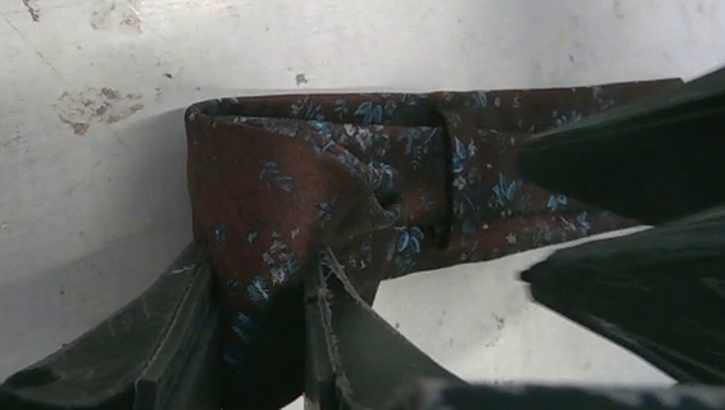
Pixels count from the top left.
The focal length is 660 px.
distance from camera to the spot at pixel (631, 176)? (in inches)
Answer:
8.5 in.
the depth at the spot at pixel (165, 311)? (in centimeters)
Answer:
9.6 cm.
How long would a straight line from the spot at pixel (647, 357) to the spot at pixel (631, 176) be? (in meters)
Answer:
0.069 m.
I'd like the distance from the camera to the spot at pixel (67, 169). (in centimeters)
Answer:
15.3 cm.
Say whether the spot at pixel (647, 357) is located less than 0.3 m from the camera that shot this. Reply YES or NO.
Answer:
YES.
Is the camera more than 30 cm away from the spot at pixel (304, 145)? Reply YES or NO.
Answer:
NO.
